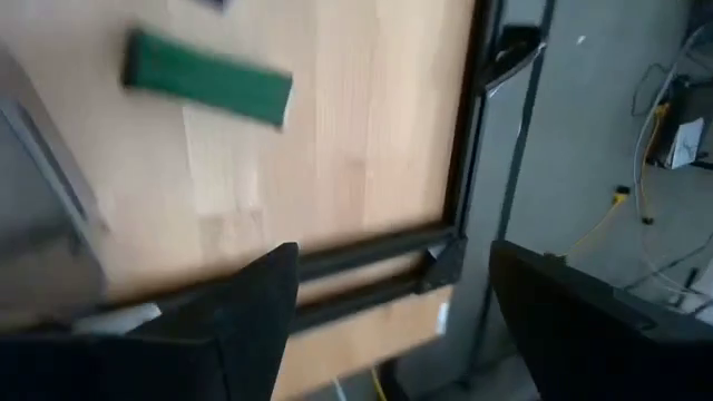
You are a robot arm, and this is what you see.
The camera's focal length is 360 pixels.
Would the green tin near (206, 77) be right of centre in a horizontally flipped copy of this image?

Yes.

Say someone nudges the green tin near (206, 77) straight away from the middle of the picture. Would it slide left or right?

Left.

